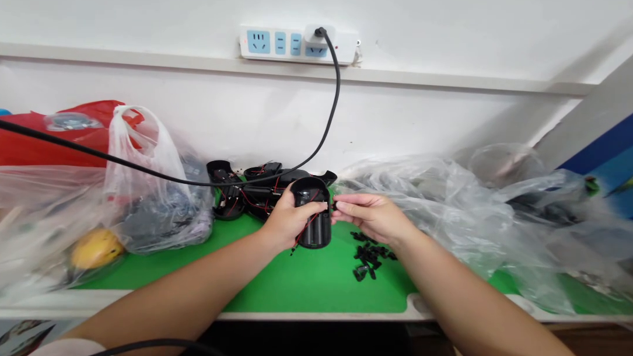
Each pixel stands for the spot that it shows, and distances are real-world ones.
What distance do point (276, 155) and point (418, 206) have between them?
357 millimetres

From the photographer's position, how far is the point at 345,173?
52.1 cm

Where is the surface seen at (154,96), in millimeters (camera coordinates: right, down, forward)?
(-326, -215, 340)

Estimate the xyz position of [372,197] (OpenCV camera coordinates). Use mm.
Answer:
(89, 41, 303)

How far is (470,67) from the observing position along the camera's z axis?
1.139 feet

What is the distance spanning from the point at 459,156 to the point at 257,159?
0.544 m

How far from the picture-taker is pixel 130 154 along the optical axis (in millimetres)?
241

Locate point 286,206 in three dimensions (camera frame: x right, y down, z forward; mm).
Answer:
(-48, 58, 288)

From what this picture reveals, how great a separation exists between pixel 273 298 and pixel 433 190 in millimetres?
442

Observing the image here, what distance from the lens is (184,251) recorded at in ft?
1.040

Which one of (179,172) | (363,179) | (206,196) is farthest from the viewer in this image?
(363,179)

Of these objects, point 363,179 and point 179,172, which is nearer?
point 179,172

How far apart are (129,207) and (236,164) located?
0.277 metres

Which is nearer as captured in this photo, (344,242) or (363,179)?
(344,242)

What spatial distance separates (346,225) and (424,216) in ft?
0.494

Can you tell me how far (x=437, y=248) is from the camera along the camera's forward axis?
0.268 meters

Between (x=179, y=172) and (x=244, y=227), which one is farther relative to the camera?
(x=244, y=227)

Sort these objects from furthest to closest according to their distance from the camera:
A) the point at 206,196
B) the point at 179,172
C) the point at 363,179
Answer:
the point at 363,179
the point at 206,196
the point at 179,172

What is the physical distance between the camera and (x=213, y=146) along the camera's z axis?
46.2cm

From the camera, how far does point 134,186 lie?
0.834ft

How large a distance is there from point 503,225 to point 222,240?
0.454m

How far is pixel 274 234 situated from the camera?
9.95 inches

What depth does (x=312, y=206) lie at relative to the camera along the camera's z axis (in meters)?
0.274
